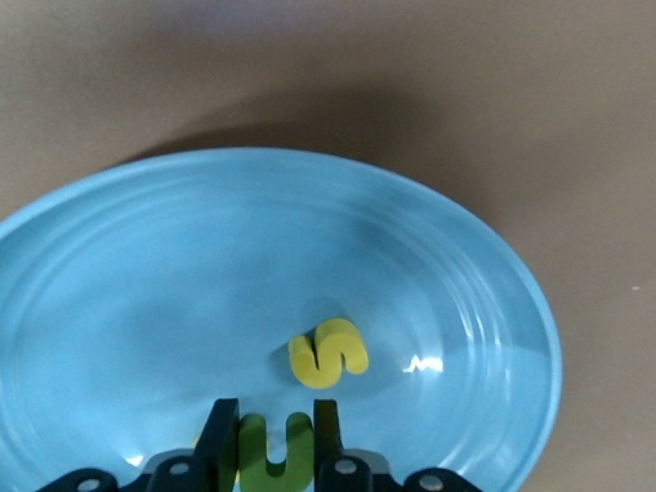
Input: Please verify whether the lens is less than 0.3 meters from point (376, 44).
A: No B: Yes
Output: B
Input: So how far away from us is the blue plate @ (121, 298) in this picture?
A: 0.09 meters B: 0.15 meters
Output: B
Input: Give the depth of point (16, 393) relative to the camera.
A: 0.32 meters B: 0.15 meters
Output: B
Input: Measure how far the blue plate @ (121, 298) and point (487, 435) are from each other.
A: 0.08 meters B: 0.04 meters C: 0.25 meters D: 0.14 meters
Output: D
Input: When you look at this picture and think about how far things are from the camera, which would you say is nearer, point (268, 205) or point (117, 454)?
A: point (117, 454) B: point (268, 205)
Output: B
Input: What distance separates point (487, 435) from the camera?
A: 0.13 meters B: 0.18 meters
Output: B
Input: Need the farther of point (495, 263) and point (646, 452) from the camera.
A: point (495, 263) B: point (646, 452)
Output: B
